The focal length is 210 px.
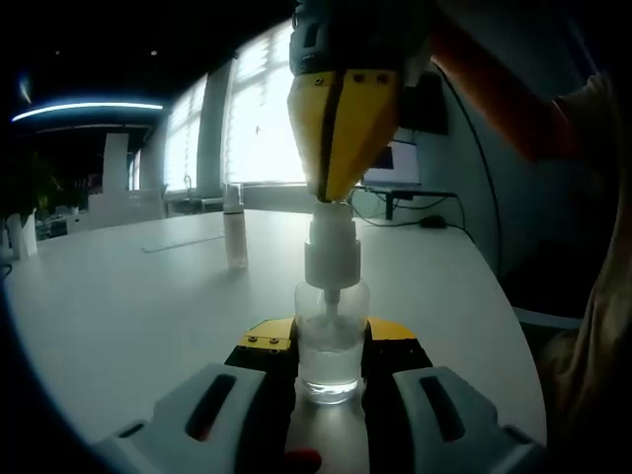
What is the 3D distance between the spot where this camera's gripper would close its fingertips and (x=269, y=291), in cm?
11.3

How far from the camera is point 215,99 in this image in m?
2.085

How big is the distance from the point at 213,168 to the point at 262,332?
8.299 feet

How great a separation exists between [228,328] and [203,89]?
3544 millimetres

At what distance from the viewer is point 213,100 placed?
2.111 meters

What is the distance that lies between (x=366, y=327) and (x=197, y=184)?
9.623 feet

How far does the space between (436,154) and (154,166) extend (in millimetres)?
4993

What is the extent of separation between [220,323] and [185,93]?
14.559ft

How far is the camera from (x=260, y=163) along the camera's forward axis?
1774 millimetres

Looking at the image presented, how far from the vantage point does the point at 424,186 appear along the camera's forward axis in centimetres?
100.4

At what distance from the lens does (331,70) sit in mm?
82

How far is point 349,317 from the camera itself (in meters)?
0.080

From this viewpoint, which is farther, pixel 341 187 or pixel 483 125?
pixel 483 125

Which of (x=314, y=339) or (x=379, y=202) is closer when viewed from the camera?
(x=314, y=339)

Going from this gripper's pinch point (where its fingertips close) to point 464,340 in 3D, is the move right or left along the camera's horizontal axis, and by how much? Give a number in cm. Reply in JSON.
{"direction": "right", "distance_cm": 11.4}

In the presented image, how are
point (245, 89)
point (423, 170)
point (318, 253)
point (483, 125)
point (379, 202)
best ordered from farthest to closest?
1. point (245, 89)
2. point (379, 202)
3. point (423, 170)
4. point (483, 125)
5. point (318, 253)

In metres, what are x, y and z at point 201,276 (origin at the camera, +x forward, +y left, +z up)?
(0.245, 0.162, -0.065)

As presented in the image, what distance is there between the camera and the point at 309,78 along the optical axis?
0.088 meters

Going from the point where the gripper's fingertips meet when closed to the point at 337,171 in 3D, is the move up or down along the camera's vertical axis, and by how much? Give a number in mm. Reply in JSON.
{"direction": "up", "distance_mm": 73}

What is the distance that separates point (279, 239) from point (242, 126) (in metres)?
1.897

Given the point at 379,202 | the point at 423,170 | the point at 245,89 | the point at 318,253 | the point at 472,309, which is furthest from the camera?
the point at 245,89

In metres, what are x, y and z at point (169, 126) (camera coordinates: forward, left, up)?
(3.100, 3.167, 2.107)

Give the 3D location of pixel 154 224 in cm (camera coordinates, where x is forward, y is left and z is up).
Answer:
(67.7, 70.8, 1.6)

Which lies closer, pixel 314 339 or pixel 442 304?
pixel 314 339

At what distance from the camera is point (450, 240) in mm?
439

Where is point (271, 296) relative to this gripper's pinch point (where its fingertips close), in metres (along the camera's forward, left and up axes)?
(0.085, 0.051, -0.022)

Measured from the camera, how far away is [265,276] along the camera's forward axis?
263mm
